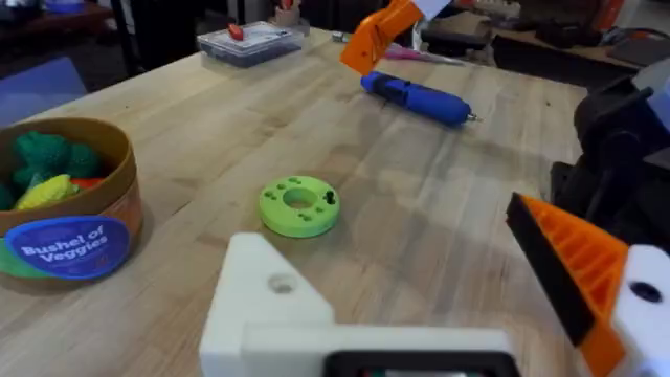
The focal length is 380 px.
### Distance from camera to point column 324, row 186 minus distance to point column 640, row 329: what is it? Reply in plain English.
Close to 340 mm.

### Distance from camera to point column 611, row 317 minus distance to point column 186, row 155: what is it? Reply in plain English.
Close to -395 mm.

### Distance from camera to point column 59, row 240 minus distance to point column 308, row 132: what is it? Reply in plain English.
Close to -290 mm.

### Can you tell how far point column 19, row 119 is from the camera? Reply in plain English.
Around 1322 mm.

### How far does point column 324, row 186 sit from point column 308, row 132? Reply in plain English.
They're about 161 mm apart.

